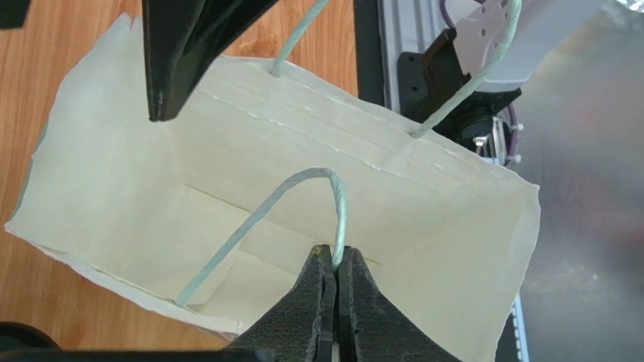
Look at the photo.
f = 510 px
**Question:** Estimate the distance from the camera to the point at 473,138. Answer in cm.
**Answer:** 52.5 cm

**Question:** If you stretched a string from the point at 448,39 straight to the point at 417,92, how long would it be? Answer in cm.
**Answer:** 13.8 cm

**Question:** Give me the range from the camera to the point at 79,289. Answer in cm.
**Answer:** 44.1 cm

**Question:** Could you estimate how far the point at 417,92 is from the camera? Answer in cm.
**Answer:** 58.4 cm

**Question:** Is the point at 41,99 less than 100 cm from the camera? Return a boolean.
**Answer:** True

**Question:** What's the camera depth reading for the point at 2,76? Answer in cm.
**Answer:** 49.3 cm

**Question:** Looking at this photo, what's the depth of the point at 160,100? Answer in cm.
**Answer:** 18.1 cm

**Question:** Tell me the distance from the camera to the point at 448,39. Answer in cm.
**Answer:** 44.8 cm

